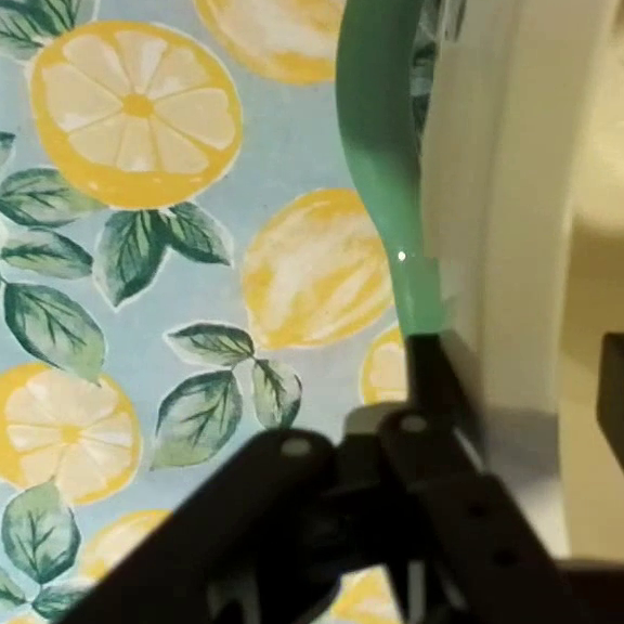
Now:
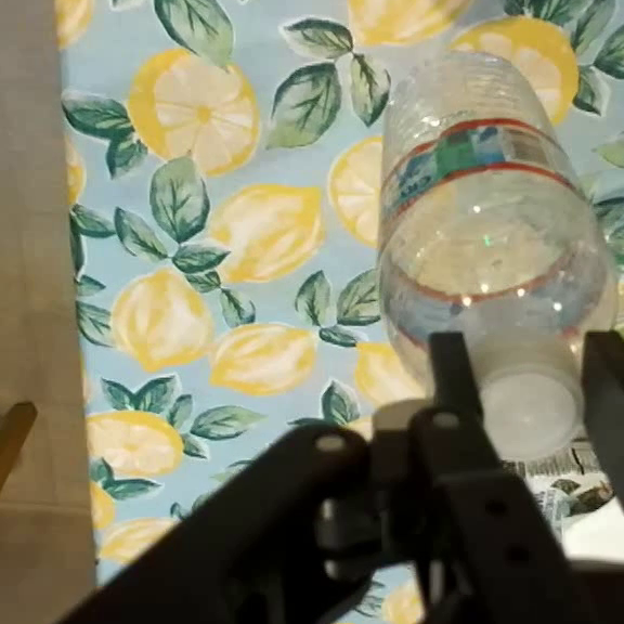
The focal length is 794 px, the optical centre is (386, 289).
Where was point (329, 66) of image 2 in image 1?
[226, 374]
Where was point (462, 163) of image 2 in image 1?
out of view
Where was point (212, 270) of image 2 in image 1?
hidden
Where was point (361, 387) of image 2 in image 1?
out of view
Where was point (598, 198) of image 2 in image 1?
hidden
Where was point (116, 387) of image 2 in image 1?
out of view
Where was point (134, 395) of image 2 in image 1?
out of view
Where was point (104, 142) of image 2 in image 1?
out of view
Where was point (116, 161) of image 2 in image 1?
out of view
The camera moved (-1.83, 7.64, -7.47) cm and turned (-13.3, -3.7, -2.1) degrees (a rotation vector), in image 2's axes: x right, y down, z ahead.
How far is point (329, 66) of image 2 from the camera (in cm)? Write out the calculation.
Match in image 1: (226, 374)
Lens distortion: small
Corrected for the turn = (226, 374) rotated by (13.3, 3.7, 2.1) degrees = (279, 184)
Disparity in y = 184 - 66 = 118 px
Pixels from centre = 184 - 289 = -105 px
Depth = (focal length * move down - pixels from centre * move ahead) / disparity = (794 * 7.64 - (-105) * (-7.47)) / 118 = (6066.16 - 784.35) / 118 = 5281.81 / 118 = 44.8 cm
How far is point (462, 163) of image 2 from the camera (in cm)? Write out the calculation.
Match in image 1: out of view, so can't triangulate
Estimated depth ≈ 21.0 cm
